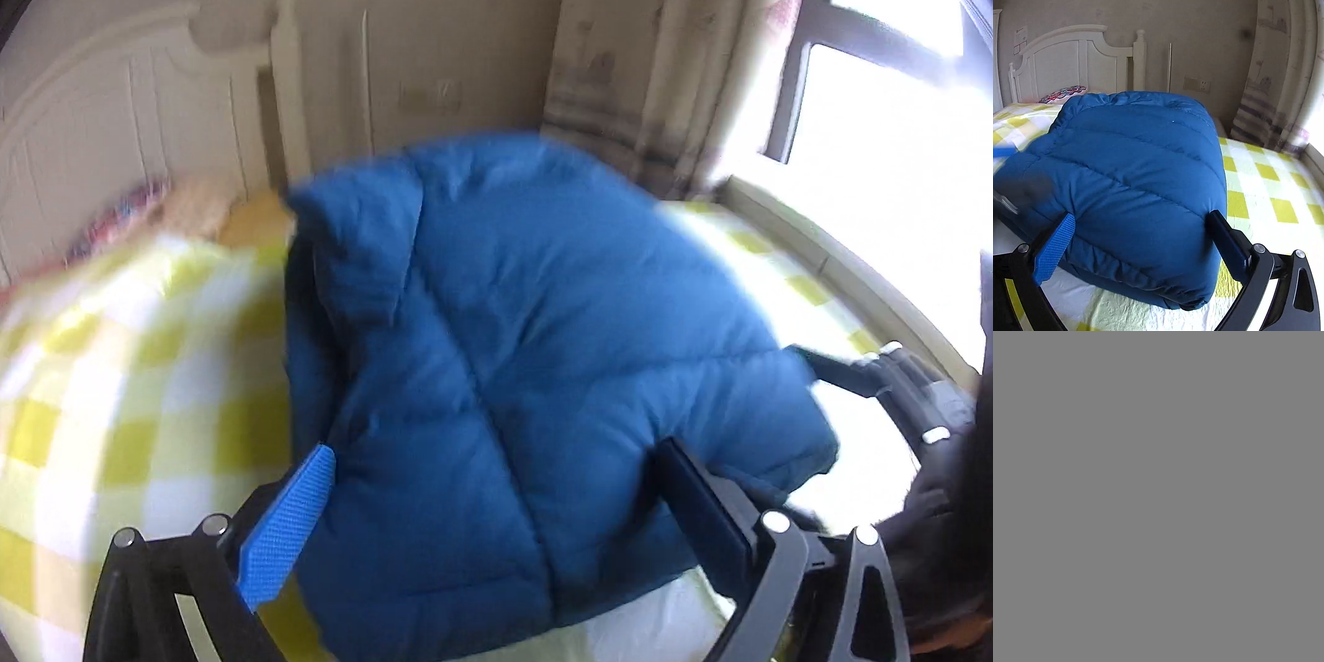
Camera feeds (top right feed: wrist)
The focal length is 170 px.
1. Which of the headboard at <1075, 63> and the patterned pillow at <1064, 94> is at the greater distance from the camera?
The headboard.
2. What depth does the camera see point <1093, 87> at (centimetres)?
About 111.8 centimetres.
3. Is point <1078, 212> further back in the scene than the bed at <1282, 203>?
No.
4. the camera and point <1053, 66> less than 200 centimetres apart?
Yes.
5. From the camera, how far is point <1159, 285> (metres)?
About 0.083 metres.
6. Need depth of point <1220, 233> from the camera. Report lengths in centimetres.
About 9.3 centimetres.
